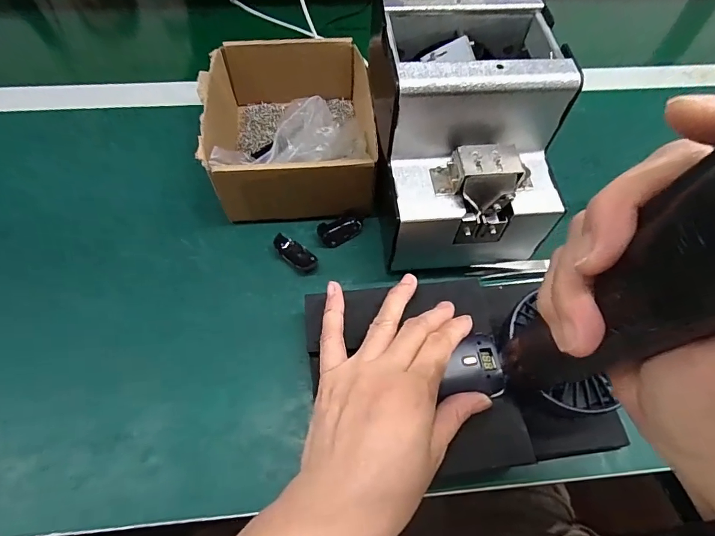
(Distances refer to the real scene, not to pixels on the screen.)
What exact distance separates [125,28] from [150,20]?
10.0cm

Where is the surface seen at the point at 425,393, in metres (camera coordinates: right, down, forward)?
(0.038, 0.071, 0.242)

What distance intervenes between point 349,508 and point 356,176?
25.4cm

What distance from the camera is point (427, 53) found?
1.082 ft

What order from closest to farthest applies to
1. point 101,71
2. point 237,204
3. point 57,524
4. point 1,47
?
1. point 57,524
2. point 237,204
3. point 1,47
4. point 101,71

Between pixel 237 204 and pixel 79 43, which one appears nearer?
pixel 237 204

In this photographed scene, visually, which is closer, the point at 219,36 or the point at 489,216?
the point at 489,216

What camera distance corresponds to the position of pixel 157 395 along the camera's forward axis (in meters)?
0.33

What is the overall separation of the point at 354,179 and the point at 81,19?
144.2 centimetres

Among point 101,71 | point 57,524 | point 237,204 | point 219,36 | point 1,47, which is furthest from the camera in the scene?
point 101,71

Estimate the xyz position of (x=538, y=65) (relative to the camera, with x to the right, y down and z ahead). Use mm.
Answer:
(122, -136, 286)

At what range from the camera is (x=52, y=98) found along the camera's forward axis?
1.544 feet

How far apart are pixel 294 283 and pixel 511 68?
233 millimetres

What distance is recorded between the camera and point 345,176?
14.57 inches

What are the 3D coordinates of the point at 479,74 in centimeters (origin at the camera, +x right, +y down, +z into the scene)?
(8.0, -12.8, 28.1)

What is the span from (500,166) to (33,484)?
39.7 centimetres

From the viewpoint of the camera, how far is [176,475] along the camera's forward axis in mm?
298

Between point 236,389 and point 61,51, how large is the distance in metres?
1.30

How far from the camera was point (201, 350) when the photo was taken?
1.132ft

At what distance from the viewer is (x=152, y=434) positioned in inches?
12.25

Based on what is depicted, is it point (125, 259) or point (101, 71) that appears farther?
point (101, 71)

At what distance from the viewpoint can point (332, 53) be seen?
0.44m

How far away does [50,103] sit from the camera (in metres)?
0.47
